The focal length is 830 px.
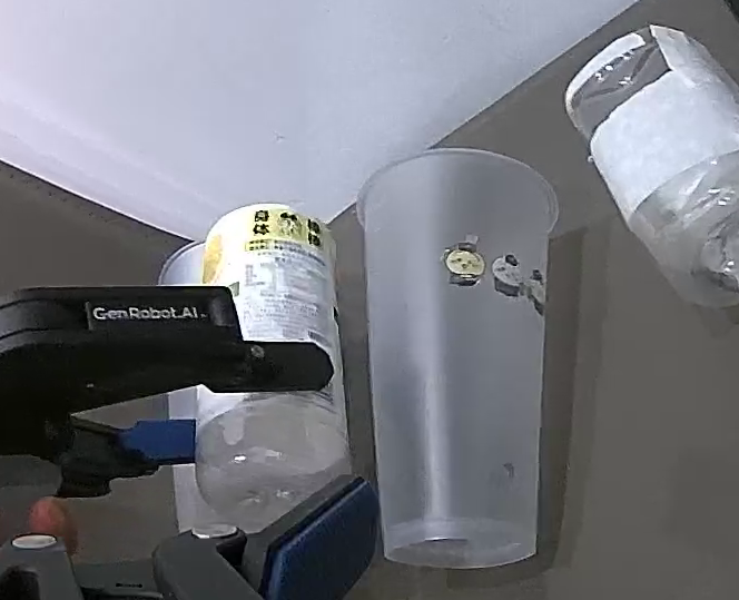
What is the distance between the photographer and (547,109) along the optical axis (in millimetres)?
438

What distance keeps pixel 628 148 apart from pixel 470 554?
0.157m

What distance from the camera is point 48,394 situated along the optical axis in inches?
9.33

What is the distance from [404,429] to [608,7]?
10.48 inches

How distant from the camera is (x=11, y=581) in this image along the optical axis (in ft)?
0.288

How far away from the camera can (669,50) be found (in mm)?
277

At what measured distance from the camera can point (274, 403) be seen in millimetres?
301

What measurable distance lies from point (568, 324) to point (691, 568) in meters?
0.128

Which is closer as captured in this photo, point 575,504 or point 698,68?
point 698,68

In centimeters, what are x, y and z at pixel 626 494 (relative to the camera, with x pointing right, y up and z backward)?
(9.2, -7.2, -28.7)

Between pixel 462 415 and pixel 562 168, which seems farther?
pixel 562 168

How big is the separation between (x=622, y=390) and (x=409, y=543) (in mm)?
102

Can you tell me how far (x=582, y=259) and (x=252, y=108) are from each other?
9.13 inches

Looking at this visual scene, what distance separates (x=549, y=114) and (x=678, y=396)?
19.9 cm

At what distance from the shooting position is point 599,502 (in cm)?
29.2

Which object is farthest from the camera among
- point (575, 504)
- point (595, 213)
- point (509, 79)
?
point (509, 79)

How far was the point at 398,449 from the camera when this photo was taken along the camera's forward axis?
304 mm

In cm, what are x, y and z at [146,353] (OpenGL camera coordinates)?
(-6.7, -1.5, -24.2)

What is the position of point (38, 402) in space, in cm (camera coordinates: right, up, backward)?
(-10.2, -3.0, -23.8)

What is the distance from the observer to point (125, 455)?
0.302 meters

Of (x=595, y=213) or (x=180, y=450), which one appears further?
(x=595, y=213)

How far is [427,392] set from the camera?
30.3 cm

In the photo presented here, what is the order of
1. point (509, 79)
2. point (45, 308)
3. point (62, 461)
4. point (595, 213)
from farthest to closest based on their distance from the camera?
point (509, 79)
point (595, 213)
point (62, 461)
point (45, 308)
